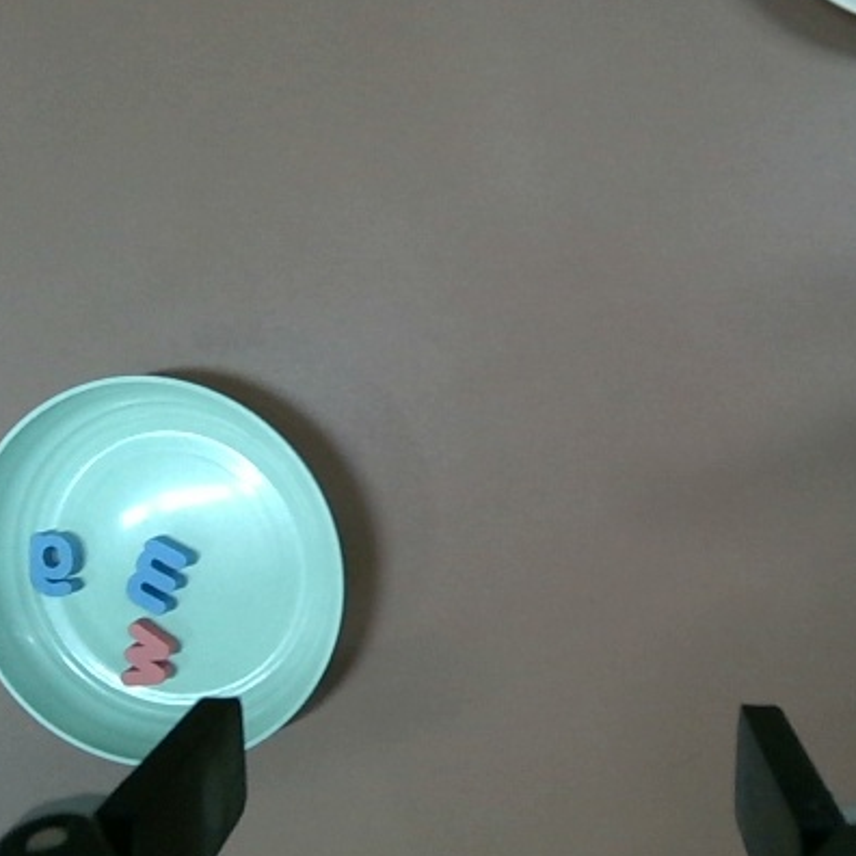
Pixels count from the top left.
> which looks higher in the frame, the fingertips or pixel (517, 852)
The fingertips
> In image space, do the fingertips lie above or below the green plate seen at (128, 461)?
Below
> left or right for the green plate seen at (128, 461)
Left
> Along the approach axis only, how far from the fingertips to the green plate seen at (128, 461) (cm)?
26.9 centimetres
